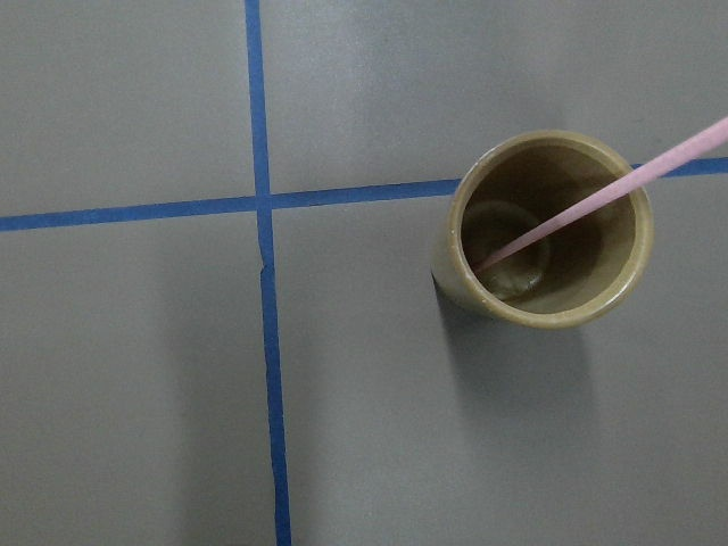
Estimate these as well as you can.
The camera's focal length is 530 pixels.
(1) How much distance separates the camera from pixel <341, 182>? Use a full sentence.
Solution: The depth of pixel <341, 182> is 353 millimetres.
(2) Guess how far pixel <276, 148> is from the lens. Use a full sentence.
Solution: The depth of pixel <276, 148> is 356 millimetres.
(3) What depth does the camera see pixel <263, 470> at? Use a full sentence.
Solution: Measured from the camera, pixel <263, 470> is 349 millimetres away.
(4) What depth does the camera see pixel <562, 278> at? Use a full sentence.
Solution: The z-distance from the camera to pixel <562, 278> is 299 millimetres.
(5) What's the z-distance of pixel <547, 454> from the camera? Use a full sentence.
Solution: From the viewpoint of this photo, pixel <547, 454> is 338 millimetres away.
